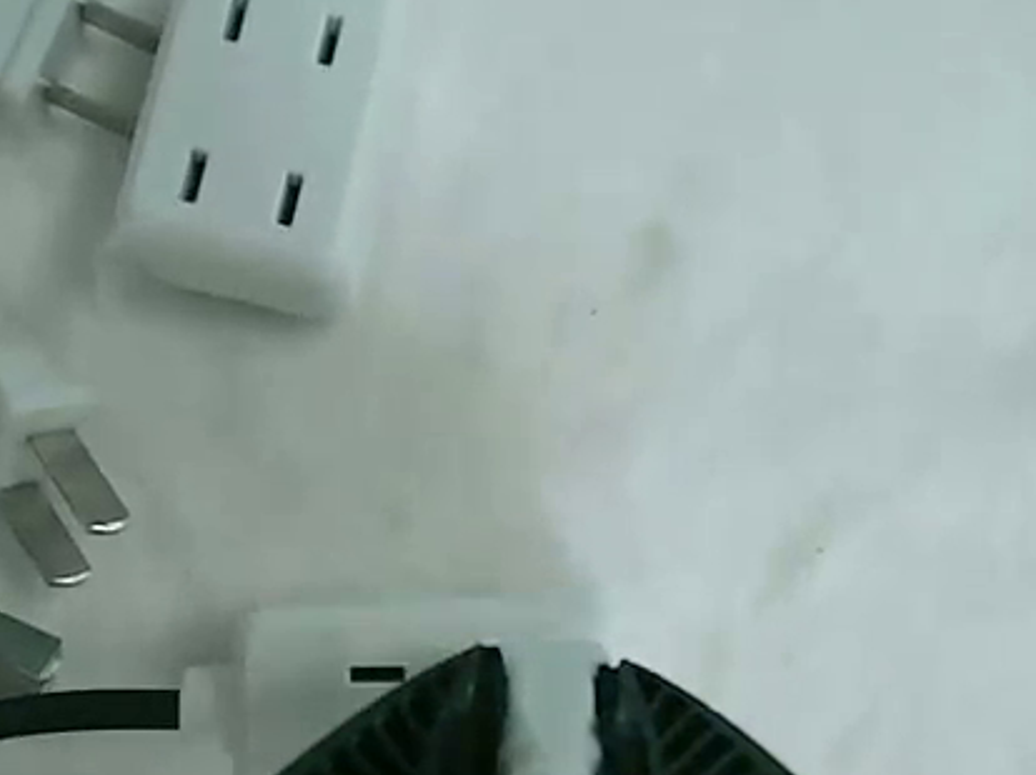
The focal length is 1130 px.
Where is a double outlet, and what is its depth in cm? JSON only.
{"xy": [269, 116], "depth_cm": 13.5}
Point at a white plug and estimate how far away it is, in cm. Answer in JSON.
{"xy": [549, 748], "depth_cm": 12.3}
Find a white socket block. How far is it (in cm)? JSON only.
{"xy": [344, 683], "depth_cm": 15.1}
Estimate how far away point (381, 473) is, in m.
0.16
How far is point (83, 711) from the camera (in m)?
0.15
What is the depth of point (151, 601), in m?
0.15
